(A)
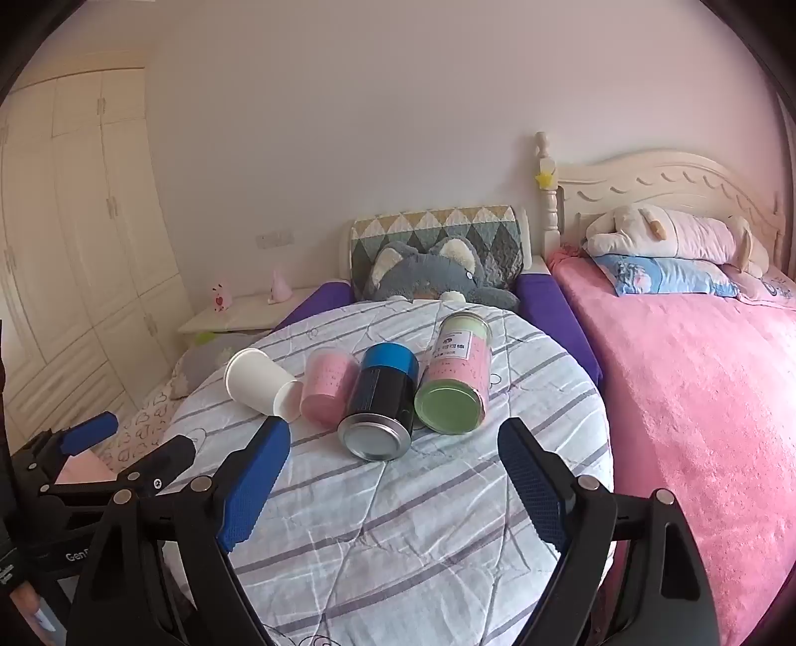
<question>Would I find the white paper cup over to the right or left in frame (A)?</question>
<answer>left</answer>
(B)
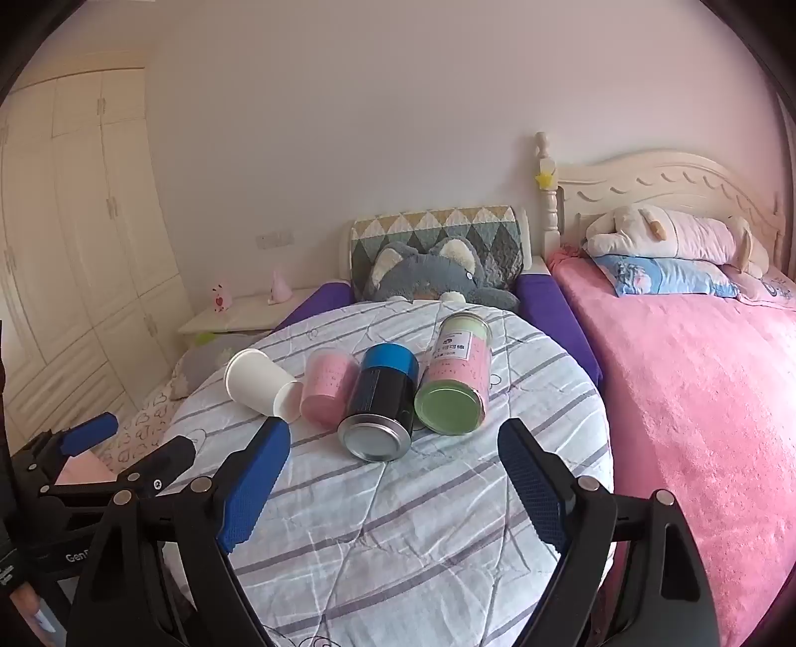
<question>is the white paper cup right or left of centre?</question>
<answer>left</answer>
